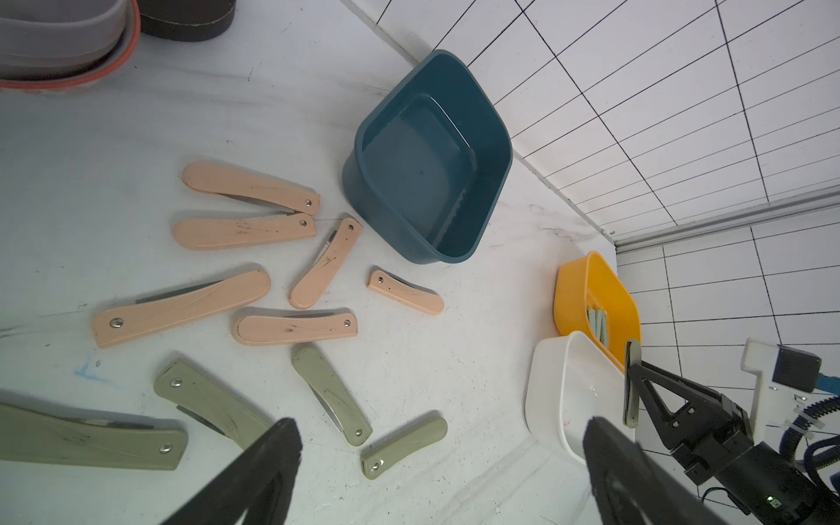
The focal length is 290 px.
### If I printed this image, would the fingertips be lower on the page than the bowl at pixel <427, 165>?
Yes.

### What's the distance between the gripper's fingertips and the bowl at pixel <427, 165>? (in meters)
0.343 meters.

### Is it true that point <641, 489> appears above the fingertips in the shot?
No.

